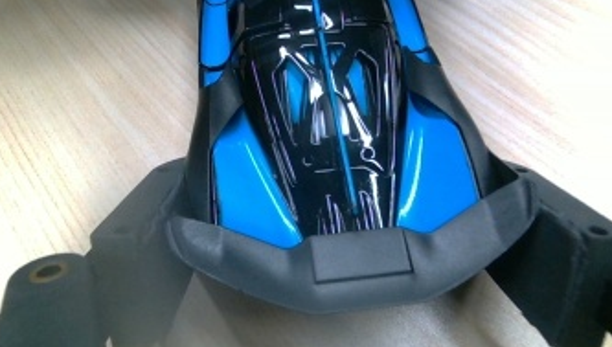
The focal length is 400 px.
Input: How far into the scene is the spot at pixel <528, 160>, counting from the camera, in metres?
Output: 0.117 metres.
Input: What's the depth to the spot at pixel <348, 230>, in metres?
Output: 0.067 metres.
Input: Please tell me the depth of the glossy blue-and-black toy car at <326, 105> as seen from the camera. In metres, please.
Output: 0.086 metres.
